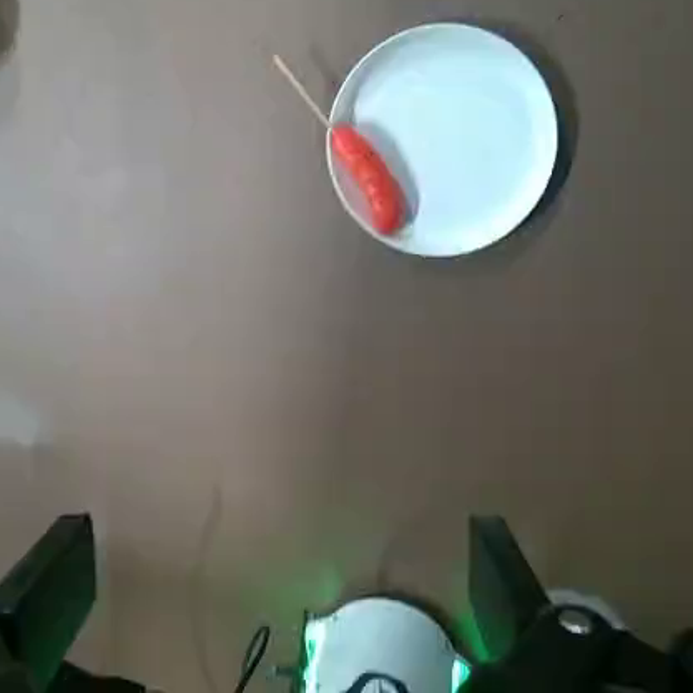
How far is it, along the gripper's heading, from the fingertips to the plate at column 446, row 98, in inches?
15.5in

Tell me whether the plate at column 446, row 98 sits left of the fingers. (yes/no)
no

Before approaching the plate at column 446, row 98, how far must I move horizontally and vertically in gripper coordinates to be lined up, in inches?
right 4.3in, then up 6.8in

